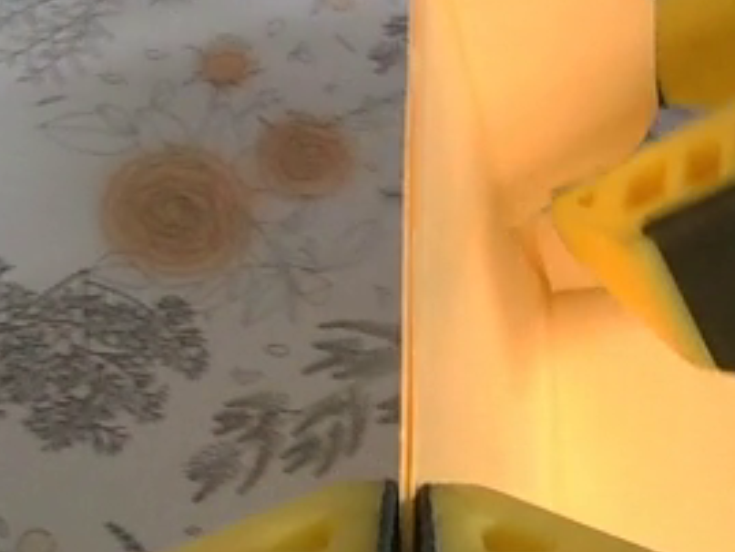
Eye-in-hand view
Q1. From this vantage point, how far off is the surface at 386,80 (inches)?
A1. 12.9 in.

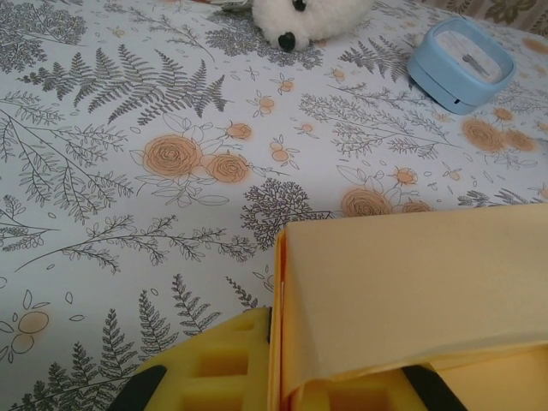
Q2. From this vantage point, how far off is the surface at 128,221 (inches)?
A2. 8.1 in.

